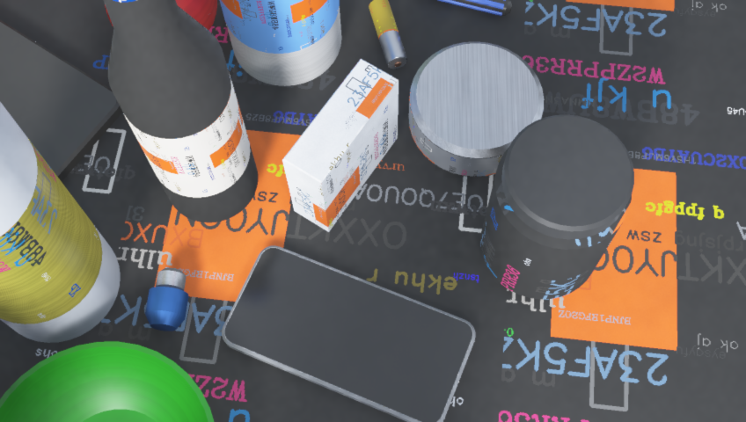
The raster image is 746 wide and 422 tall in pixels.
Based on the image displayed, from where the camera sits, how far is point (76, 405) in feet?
1.775

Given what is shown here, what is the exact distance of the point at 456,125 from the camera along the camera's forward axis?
0.582m

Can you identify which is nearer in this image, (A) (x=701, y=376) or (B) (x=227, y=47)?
(A) (x=701, y=376)

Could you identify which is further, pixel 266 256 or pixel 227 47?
pixel 227 47

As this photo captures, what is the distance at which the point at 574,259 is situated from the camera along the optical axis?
50.5cm

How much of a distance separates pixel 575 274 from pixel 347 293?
13.7 centimetres

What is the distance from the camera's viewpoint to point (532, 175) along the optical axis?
484 millimetres

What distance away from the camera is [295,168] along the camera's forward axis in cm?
53.0

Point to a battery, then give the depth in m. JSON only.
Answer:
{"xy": [388, 33], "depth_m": 0.634}

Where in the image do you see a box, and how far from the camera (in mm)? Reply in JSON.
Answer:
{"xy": [343, 145], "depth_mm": 533}

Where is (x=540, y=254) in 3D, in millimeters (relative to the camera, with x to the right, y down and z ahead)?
(90, 23, 502)

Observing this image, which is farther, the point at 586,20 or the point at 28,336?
the point at 586,20

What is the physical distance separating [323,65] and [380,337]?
0.192m

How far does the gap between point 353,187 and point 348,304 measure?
0.245 feet

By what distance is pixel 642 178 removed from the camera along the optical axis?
60.4 centimetres

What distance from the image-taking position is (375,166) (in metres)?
0.607

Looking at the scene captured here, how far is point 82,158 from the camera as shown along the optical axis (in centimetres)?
61.6

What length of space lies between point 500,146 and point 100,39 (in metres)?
0.290

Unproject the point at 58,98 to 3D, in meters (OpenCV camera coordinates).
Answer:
(-0.208, -0.075, 0.620)
